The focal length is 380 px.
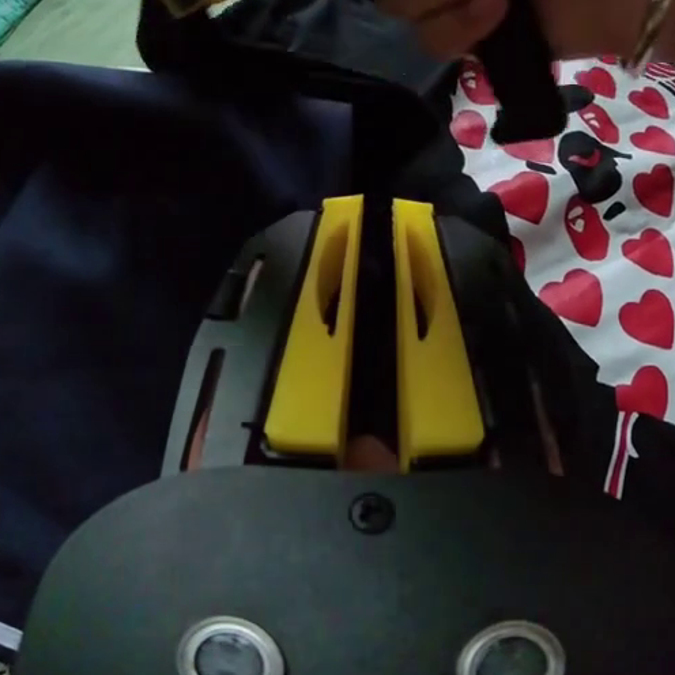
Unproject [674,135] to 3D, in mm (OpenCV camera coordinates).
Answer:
(261, -137, 190)

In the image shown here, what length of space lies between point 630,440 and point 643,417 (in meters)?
0.015

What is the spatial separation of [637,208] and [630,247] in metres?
0.031

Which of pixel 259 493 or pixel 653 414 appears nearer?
pixel 259 493

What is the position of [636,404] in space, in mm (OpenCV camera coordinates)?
(160, 48, 173)

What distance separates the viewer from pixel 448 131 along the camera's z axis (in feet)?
0.738

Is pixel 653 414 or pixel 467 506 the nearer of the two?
pixel 467 506

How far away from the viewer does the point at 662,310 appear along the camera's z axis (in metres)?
0.180

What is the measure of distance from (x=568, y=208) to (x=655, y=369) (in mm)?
113

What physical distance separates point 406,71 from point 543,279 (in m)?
0.184

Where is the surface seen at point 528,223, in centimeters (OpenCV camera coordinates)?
(11.3, -6.2, 19.9)

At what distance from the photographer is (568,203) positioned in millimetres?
202

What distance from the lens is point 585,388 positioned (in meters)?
0.182

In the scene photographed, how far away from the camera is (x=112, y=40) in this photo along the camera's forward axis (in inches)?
13.43

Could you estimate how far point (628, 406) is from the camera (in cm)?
17.4

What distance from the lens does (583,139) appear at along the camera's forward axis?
0.684 ft

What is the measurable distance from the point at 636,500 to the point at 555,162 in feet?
0.703

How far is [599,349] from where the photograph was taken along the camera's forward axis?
0.607 feet

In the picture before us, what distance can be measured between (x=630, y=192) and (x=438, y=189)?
0.140 meters

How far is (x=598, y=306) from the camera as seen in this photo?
0.190 metres

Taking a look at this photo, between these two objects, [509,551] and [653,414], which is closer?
[509,551]
